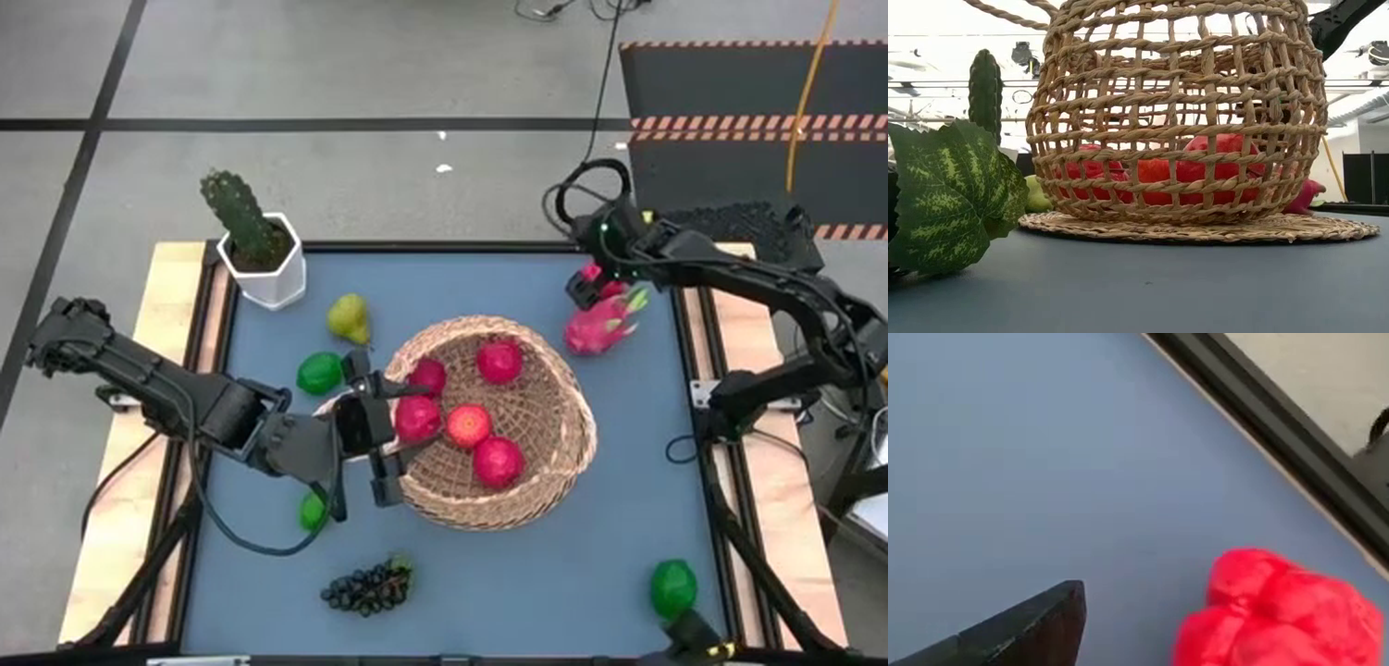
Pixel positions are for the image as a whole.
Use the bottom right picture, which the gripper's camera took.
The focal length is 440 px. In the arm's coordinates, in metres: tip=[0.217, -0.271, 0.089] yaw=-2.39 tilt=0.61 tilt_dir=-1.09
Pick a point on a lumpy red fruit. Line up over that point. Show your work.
Lumpy red fruit: pixel (1283, 649)
Going straight down, the gripper lands at: (1211, 603)
Offset right in the image ≈ 0.017 m
Offset up in the image ≈ -0.014 m
Image right, in the arm's axes = (cos(yaw), sin(yaw)) = (cos(-2.39), sin(-2.39)) = (-0.731, -0.683)
Image up, in the arm's axes = (-sin(yaw), cos(yaw)) = (0.683, -0.731)
Move = offset right · image right + offset up · image up = 0.017 · (-0.731, -0.683) + (-0.014) · (0.683, -0.731) = (-0.022, -0.001) m
New position = tip + move = (0.217, -0.271) + (-0.022, -0.001) = (0.195, -0.272) m
Length of the move = √((-0.022)² + (-0.001)²) = 0.022 m
Lined up to begin with (within 0.02 m)? 0.022 ≥ 0.02, so no
